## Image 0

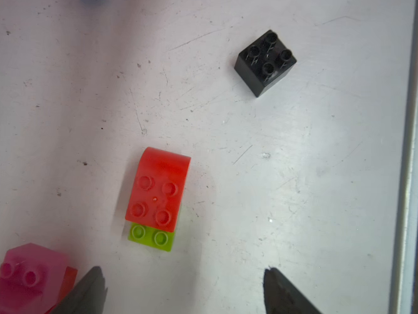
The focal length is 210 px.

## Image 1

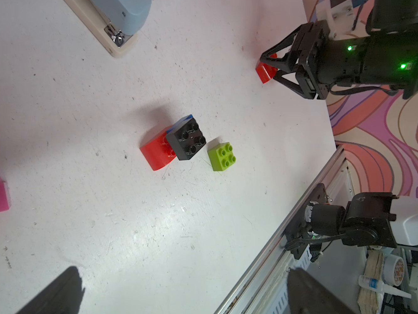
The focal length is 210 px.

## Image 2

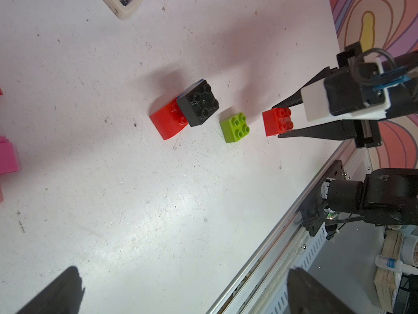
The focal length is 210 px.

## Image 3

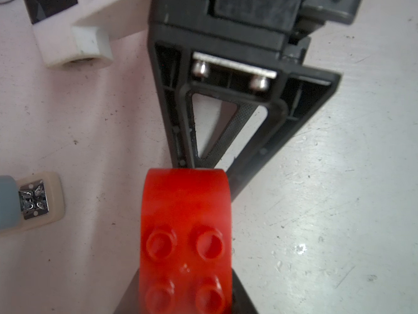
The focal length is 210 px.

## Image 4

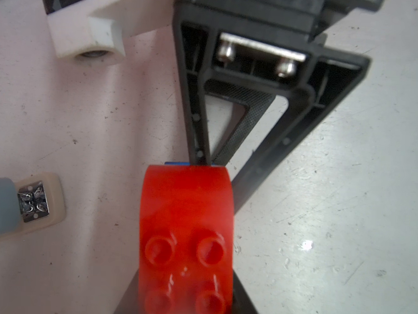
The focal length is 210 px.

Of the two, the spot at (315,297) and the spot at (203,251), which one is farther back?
spot at (315,297)
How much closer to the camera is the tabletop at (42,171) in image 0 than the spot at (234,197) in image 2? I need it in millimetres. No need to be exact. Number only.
162
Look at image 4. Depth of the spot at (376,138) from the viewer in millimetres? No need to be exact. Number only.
178
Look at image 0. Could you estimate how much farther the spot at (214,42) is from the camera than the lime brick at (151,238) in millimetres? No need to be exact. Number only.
45
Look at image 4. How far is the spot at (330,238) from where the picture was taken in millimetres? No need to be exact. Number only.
167
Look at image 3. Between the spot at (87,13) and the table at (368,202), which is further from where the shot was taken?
table at (368,202)
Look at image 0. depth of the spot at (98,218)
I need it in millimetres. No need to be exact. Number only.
156
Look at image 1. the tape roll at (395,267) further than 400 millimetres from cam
Yes.
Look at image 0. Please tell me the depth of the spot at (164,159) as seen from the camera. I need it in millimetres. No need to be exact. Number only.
135
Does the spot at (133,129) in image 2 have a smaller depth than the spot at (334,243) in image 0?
No.
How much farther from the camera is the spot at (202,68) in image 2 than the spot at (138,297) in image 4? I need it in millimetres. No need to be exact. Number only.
218
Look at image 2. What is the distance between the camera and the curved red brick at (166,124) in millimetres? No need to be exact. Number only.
231
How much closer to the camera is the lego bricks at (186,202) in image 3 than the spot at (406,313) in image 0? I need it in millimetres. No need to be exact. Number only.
95
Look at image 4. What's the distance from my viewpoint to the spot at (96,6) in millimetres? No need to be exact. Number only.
75
